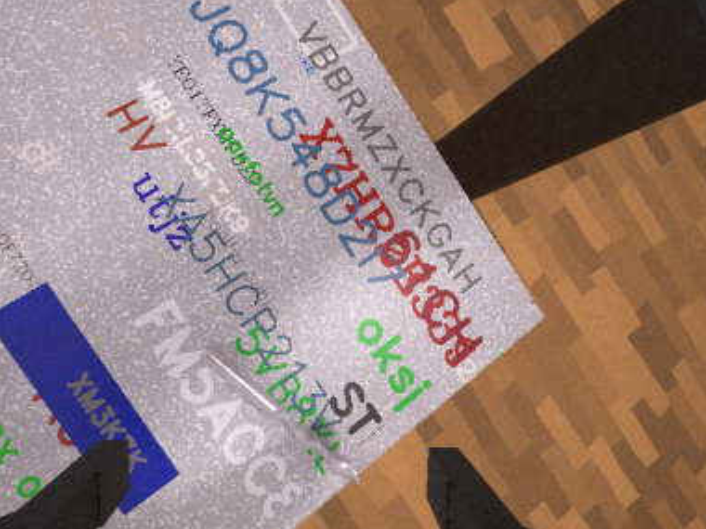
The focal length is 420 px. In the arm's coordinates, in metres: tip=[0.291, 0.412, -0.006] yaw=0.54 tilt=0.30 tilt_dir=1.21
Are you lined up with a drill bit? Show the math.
Drill bit: at (275, 411)
Going straight down, the gripper lands at: (256, 424)
Offset right in the picture ≈ 0.008 m
Offset up in the picture ≈ 0.007 m
Picture right, in the arm's axes = (cos(yaw), sin(yaw)) = (cos(0.54), sin(0.54)) = (0.858, 0.514)
Picture up, in the arm's axes = (-sin(yaw), cos(yaw)) = (-0.514, 0.858)
Move = offset right × picture right + offset up × picture up = 0.008 × (0.858, 0.514) + 0.007 × (-0.514, 0.858) = (0.003, 0.010) m
Goal = tip + move = (0.291, 0.412) + (0.003, 0.010) = (0.294, 0.422) m
Distance to move = √(0.003² + 0.010²) = 0.010 m
Lined up (within 0.02 m)? 0.010 < 0.02, so yes
